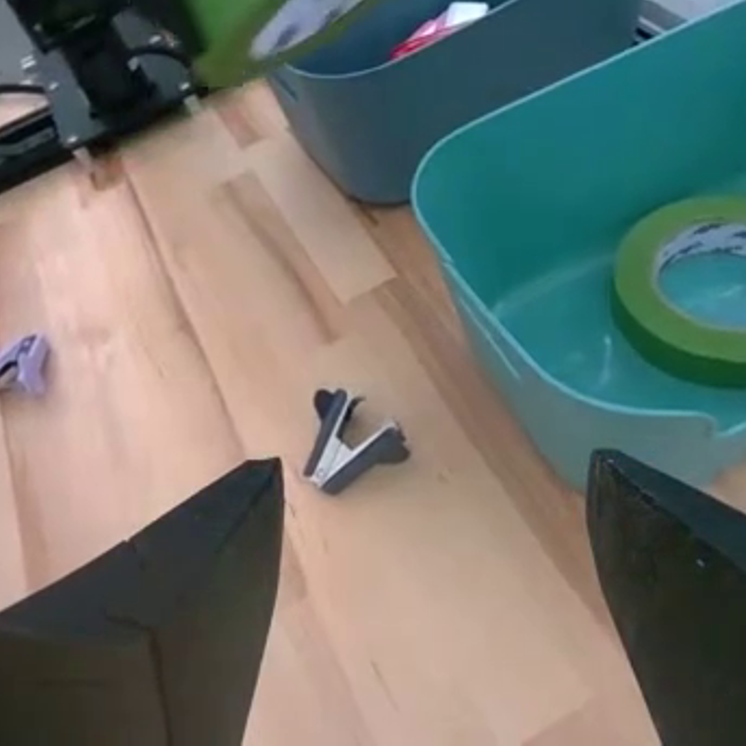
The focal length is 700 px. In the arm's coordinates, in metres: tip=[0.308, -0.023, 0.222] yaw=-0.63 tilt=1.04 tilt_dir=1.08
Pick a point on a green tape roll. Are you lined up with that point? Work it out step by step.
Green tape roll: pixel (712, 354)
Where the gripper would land if lowered vertically: (526, 743)
Offset right in the picture ≈ 0.115 m
Offset up in the picture ≈ 0.165 m
Picture right, in the arm's axes = (cos(yaw), sin(yaw)) = (cos(-0.63), sin(-0.63)) = (0.808, -0.589)
Picture up, in the arm's axes = (-sin(yaw), cos(yaw)) = (0.589, 0.808)
Move = offset right × picture right + offset up × picture up = 0.115 × (0.808, -0.589) + 0.165 × (0.589, 0.808) = (0.190, 0.066) m
New position = tip + move = (0.308, -0.023) + (0.190, 0.066) = (0.498, 0.043) m
Distance to move = √(0.190² + 0.066²) = 0.201 m
Lined up (within 0.02 m)? 0.201 ≥ 0.02, so no
